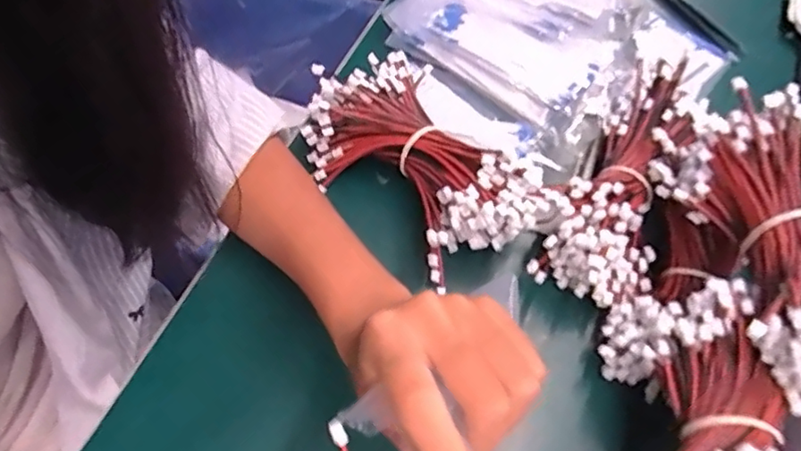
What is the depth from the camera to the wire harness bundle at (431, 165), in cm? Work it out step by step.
Opposite edges: (314, 65), (442, 292)
Real span parallel to the image plane ≈ 17.4 cm
Span in pixels = sqrt((442 - 314)^2 + (292 - 65)^2) = 261 px
Focal length ≈ 590 px
Distance = focal length * real span / span in pixels = 590 * 17.4 / 261 = 39.3 cm
